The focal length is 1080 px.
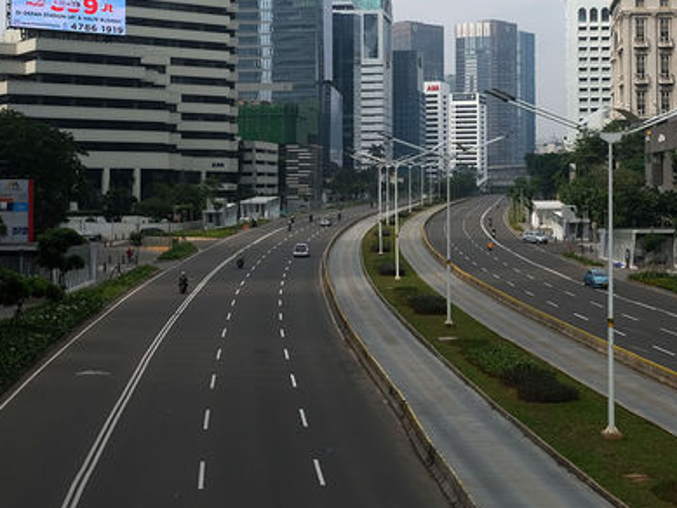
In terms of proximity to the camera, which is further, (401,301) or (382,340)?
(401,301)

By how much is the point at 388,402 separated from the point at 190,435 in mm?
8055

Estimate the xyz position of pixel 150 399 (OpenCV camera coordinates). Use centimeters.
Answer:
(-696, 533, 4197)

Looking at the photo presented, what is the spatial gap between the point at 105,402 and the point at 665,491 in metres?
22.3

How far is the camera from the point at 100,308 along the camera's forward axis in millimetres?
70907

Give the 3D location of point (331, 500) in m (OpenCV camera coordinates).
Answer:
(-0.11, 6.02, 27.60)

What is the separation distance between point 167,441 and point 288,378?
11640 mm

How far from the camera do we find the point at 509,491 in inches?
1087

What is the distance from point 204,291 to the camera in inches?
3205

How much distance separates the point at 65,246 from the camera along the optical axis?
7866cm

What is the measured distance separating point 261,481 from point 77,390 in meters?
16.6

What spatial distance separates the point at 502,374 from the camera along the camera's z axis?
42.6m

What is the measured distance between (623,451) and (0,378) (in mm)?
25204

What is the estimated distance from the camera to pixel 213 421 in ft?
123

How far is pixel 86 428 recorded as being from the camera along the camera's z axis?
3695 centimetres

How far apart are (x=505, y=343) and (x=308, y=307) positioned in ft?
71.2

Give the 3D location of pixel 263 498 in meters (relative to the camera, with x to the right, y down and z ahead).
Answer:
(-1.80, 6.01, 27.91)

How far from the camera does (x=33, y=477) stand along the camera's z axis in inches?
1205

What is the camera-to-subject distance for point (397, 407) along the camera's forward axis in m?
38.6
